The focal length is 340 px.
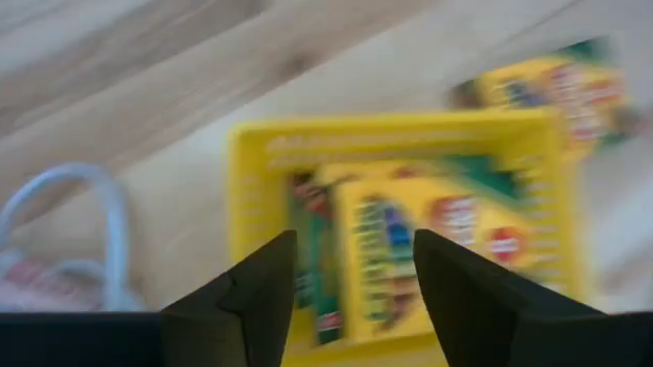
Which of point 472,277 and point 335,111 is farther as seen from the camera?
point 335,111

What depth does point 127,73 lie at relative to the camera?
18.0 centimetres

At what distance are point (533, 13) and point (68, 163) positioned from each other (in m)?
0.30

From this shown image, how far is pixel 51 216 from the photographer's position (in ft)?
0.55

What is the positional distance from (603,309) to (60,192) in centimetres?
32.7

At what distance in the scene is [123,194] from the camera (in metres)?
0.17

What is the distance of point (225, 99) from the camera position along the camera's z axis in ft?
0.61

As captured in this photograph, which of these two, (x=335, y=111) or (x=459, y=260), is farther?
(x=335, y=111)

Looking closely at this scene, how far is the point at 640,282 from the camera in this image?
0.22 meters

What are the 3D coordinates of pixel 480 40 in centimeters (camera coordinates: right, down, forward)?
(10.2, -9.4, 22.0)

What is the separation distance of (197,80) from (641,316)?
0.20m

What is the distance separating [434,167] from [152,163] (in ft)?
0.48

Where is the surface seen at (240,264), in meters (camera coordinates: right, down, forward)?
(-0.020, 0.019, 0.079)

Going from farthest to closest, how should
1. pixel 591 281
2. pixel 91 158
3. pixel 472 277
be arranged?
pixel 591 281
pixel 91 158
pixel 472 277

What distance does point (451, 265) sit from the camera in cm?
8.0

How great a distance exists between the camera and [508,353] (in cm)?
6.1

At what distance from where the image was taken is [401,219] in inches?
6.08
